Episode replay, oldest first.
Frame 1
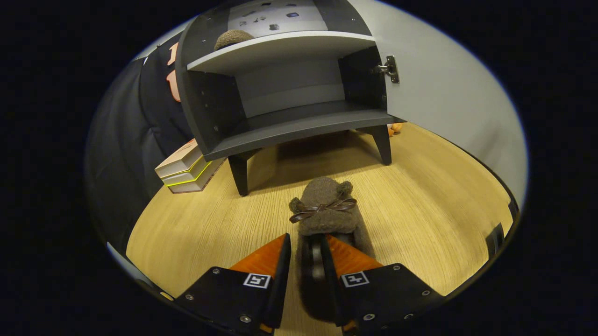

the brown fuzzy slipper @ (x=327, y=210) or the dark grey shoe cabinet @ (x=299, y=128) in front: The brown fuzzy slipper
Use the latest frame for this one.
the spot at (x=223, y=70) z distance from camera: 0.227 m
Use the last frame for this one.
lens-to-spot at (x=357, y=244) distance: 0.150 m
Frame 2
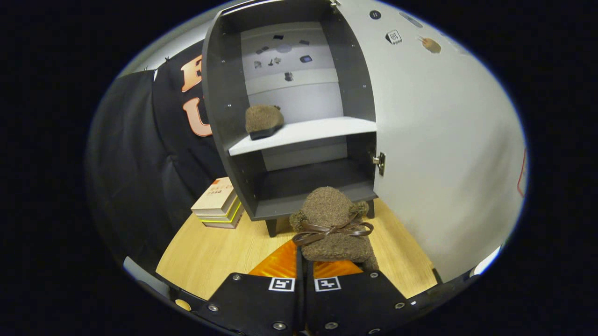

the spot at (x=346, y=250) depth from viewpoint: 0.094 m
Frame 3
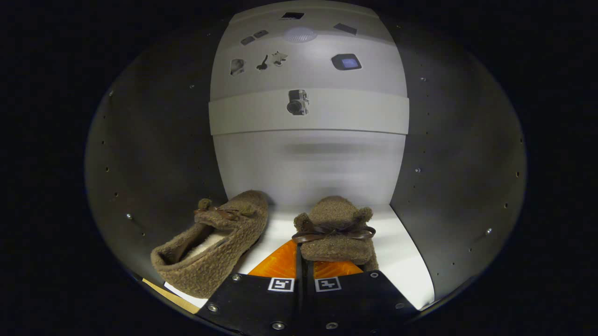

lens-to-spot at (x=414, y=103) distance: 0.160 m
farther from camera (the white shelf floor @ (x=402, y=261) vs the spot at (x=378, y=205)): The spot at (x=378, y=205)
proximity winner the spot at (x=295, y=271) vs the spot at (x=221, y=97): The spot at (x=295, y=271)
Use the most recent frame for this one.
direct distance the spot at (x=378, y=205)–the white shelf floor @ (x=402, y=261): 0.146 m
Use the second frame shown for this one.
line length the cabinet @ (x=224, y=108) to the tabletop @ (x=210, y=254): 0.473 m
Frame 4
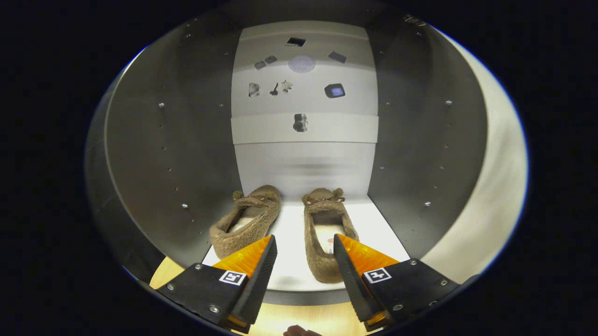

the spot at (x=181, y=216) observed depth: 0.155 m
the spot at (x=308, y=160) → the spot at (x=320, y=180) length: 0.064 m
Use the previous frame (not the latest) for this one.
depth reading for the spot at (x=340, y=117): 0.205 m
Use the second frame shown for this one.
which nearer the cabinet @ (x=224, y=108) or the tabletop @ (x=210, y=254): The cabinet
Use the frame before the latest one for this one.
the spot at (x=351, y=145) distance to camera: 0.221 m
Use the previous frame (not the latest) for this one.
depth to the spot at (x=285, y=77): 0.185 m
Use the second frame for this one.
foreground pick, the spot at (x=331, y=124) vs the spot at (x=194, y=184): The spot at (x=331, y=124)
